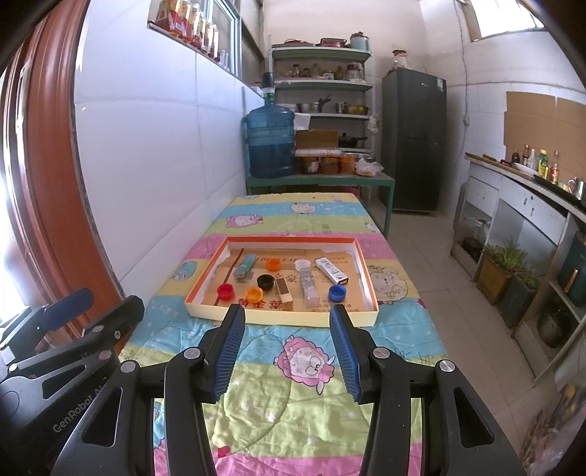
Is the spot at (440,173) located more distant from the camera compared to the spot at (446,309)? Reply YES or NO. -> YES
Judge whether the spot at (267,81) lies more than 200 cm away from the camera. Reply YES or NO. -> NO
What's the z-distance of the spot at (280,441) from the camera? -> approx. 18 cm
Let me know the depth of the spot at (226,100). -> approx. 77 cm
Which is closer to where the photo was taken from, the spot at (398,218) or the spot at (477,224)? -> the spot at (477,224)
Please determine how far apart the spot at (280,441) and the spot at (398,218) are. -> approx. 214 cm
